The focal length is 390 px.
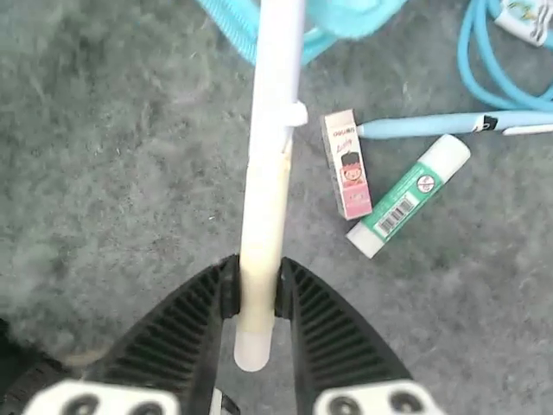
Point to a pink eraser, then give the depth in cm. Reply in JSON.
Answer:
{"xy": [347, 165], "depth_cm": 21.5}

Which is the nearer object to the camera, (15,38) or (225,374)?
(15,38)

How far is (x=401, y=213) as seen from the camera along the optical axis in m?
0.220

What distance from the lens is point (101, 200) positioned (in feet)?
0.718

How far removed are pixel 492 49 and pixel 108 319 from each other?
279mm

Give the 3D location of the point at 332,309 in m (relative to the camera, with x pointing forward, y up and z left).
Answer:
(0.106, -0.028, -0.013)

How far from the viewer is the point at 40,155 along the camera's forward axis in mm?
213

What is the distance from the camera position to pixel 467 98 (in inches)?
9.24

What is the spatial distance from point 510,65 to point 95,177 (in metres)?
0.252

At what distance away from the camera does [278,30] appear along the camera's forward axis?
101 mm

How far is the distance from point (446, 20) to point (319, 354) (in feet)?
0.712

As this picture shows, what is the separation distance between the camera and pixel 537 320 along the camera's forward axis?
260 mm

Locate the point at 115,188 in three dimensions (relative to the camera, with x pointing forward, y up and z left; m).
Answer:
(0.218, 0.011, 0.094)

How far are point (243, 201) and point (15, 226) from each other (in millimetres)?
127

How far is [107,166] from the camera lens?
0.216 metres

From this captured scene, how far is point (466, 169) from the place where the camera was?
0.238 m

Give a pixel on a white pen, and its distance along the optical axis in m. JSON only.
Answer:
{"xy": [269, 173], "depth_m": 0.113}

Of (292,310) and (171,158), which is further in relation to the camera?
(171,158)

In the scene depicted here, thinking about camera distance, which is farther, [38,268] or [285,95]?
[38,268]
